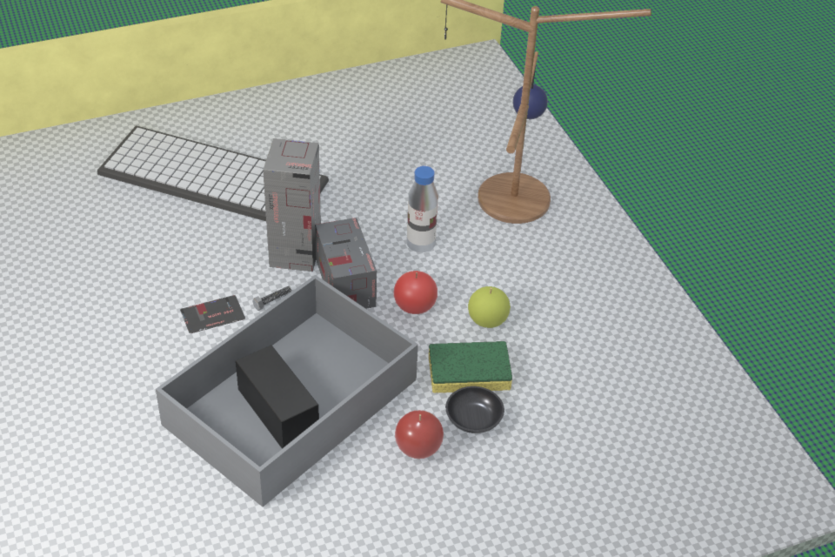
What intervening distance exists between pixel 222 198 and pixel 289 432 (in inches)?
20.20

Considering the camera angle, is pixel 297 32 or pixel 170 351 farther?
pixel 297 32

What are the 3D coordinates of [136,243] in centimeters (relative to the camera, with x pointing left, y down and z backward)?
(44.0, -5.5, -202.9)

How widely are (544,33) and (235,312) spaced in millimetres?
2097

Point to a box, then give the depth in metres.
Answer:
(276,394), 1.733 metres

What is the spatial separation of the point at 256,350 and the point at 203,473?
213 millimetres

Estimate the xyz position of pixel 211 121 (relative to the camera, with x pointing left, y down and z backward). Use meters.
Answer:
(0.358, -0.273, -2.257)

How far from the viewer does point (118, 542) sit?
1.63 m

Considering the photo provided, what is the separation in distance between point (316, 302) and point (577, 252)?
0.43 metres

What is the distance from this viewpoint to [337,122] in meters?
2.27

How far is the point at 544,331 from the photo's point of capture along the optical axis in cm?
192.3

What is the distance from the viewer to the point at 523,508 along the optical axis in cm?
169.2

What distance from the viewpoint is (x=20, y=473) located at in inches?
67.13

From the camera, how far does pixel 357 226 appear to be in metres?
1.96

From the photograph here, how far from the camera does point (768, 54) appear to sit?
3.73m

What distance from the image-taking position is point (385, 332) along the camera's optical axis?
182.4cm

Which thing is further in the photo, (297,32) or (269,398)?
(297,32)

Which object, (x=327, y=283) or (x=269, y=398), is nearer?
(x=269, y=398)
